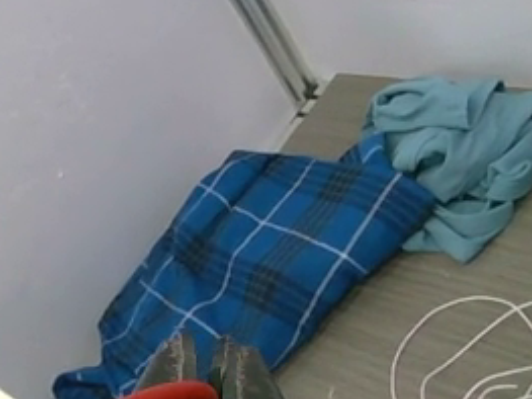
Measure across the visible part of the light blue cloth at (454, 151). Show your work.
Real span ≈ 15.6 cm
Opposite edges: (427, 250), (473, 82)
Apparent span = sqrt((473 - 427)^2 + (250 - 82)^2) = 174 px
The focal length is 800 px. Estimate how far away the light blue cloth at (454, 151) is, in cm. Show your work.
Distance from the camera = focal length * real span / apparent span = 800 * 15.6 / 174 = 71.7 cm
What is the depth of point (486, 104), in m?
0.70
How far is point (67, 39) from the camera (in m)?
0.78
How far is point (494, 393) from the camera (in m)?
0.61
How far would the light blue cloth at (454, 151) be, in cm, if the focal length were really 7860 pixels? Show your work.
Distance from the camera = focal length * real span / apparent span = 7860 * 15.6 / 174 = 704.7 cm
